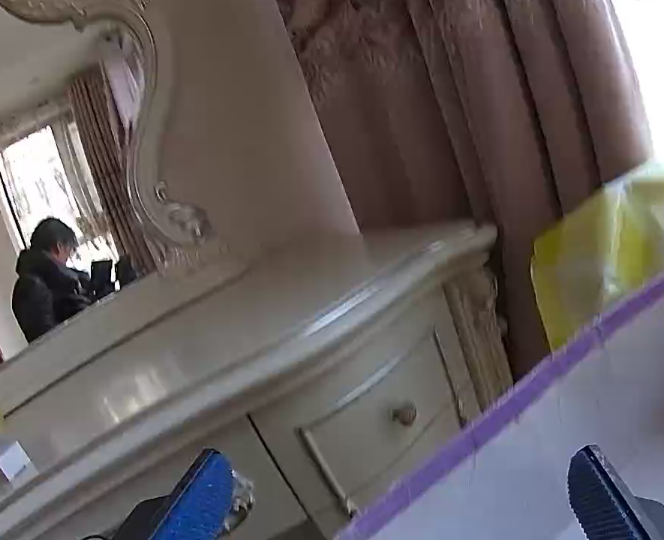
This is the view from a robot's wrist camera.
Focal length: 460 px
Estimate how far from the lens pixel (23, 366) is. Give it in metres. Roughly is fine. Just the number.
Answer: 0.67
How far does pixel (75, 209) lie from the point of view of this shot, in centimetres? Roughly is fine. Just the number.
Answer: 323
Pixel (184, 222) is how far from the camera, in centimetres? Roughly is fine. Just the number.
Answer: 81
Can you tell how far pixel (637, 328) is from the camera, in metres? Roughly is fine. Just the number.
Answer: 0.25
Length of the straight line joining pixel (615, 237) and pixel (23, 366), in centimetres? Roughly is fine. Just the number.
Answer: 86
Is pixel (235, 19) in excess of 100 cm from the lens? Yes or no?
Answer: No
